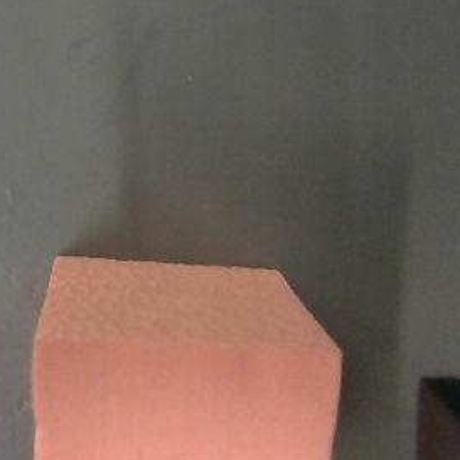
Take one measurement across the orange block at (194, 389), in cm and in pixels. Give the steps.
Physical size ~ 5.8 cm
Endpoints: (34, 389), (337, 389)
Size in pixels = 337 - 34 = 303 px
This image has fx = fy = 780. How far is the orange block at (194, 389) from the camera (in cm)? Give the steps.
Distance = focal length * physical size / size in pixels = 780 * 5.8 / 303 = 14.9 cm
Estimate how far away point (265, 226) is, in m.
0.205
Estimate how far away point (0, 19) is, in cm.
20.0
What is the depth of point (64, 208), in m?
0.205
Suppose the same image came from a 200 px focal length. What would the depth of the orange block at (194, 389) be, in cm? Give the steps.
Distance = focal length * physical size / size in pixels = 200 * 5.8 / 303 = 3.8 cm
